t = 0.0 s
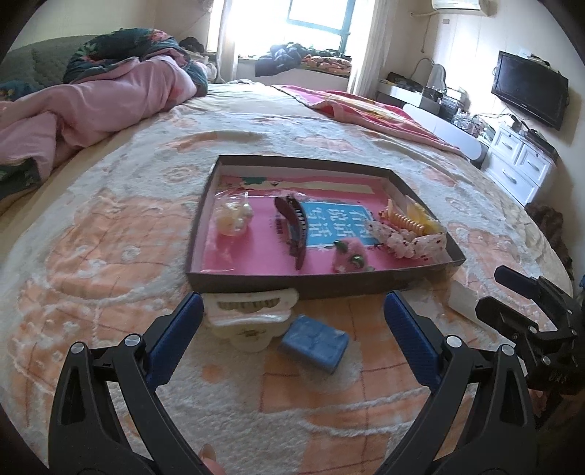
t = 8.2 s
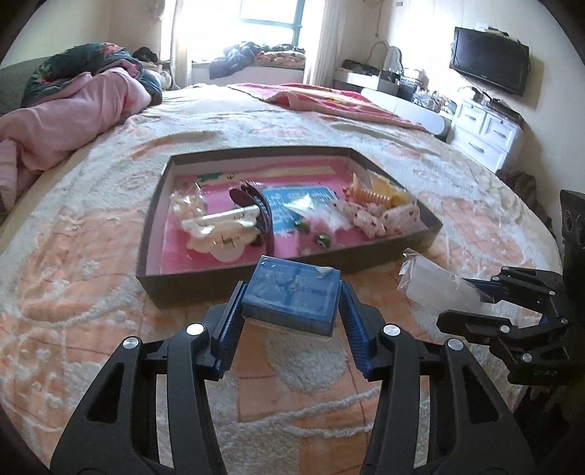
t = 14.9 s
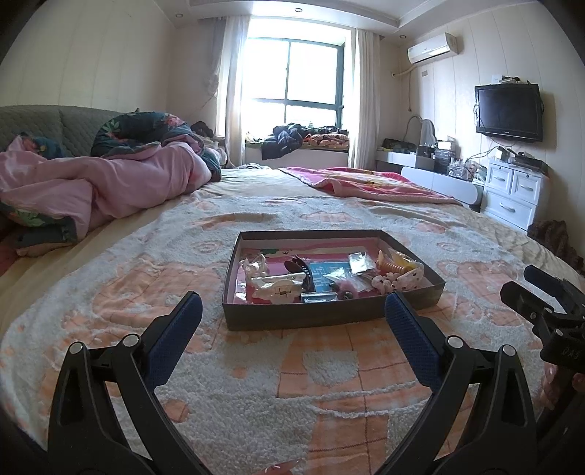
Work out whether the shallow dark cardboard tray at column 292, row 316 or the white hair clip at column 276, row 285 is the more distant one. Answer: the white hair clip
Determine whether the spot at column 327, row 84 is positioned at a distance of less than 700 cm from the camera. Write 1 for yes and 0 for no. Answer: 1
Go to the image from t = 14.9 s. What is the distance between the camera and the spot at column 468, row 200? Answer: 144.6 cm
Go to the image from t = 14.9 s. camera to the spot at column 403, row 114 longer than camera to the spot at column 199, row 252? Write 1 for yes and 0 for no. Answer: 1
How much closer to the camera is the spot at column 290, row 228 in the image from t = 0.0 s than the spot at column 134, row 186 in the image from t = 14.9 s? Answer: 32.2 cm
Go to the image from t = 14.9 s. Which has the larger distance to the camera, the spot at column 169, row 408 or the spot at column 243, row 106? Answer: the spot at column 243, row 106
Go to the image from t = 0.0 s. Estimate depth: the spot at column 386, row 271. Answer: 18.4 cm
